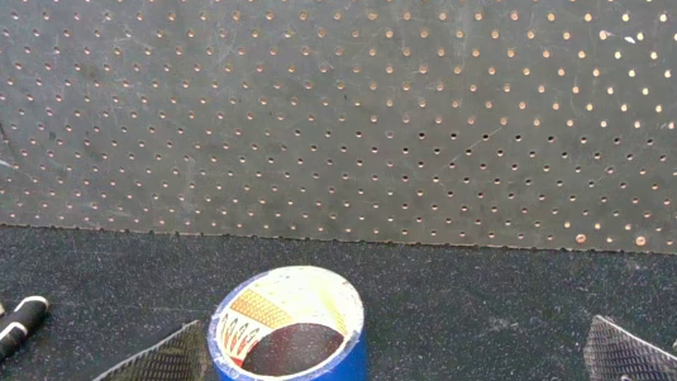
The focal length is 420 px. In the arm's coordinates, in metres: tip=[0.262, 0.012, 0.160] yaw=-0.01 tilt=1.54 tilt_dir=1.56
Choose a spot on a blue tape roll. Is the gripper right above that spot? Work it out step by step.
Blue tape roll: pixel (291, 338)
Where the gripper would land: below the picture
Offset right in the picture ~ -0.076 m
Offset up in the picture ~ 0.130 m
Picture right, in the arm's axes = (cos(yaw), sin(yaw)) = (cos(-0.01), sin(-0.01)) = (1.000, -0.010)
Picture up, in the arm's axes = (-sin(yaw), cos(yaw)) = (0.010, 1.000)
Move = offset right * picture right + offset up * picture up = -0.076 * (1.000, -0.010) + 0.130 * (0.010, 1.000) = (-0.075, 0.131) m
Target = tip + move = (0.262, 0.012) + (-0.075, 0.131) = (0.187, 0.143) m
Distance to move = sqrt((-0.075)**2 + 0.131**2) = 0.151 m
Lined up (within 0.02 m)? 0.151 >= 0.02, so no
